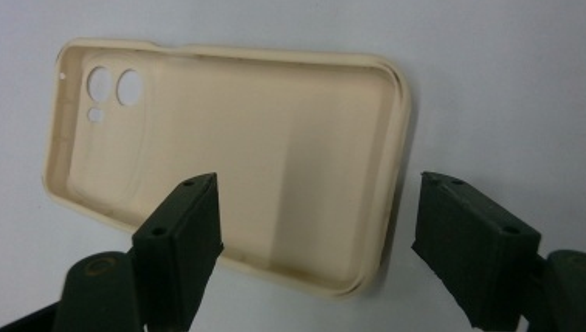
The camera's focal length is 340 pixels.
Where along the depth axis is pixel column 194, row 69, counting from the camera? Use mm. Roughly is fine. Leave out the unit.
145

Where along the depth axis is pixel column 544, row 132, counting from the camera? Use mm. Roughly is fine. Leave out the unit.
95

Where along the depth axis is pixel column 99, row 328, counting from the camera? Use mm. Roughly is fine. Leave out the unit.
49

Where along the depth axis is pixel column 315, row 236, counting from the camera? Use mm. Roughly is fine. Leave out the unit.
121

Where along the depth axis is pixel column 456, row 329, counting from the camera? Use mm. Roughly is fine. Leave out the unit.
103

